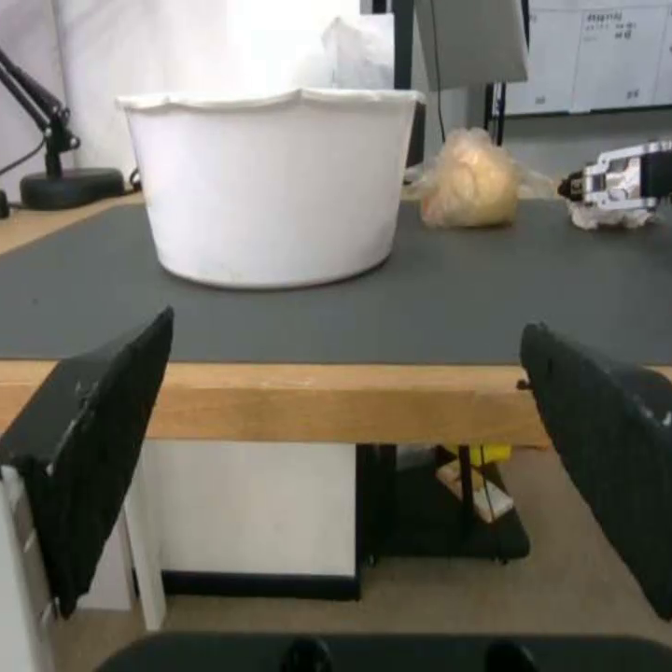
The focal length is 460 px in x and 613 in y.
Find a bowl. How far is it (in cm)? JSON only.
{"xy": [269, 186], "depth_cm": 27.8}
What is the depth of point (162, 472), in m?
1.057
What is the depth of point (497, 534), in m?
1.166
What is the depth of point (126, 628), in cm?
107.6
